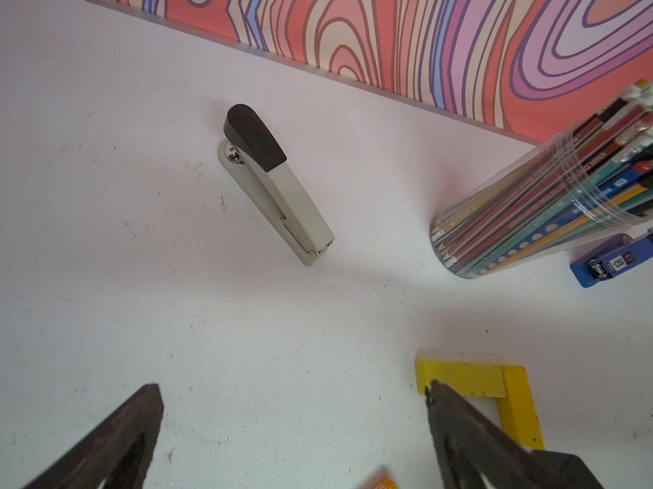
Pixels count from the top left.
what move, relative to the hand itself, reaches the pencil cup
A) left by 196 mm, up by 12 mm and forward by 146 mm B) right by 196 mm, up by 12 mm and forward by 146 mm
B
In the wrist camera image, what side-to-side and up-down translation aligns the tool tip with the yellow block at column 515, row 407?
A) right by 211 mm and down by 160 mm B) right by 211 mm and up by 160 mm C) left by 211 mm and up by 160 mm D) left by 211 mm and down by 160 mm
A
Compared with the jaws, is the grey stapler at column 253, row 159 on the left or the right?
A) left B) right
A
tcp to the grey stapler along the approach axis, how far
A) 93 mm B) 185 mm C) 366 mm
B
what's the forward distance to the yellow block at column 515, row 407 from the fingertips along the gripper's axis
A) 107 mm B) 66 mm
A
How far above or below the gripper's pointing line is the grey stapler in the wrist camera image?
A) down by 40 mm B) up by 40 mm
B
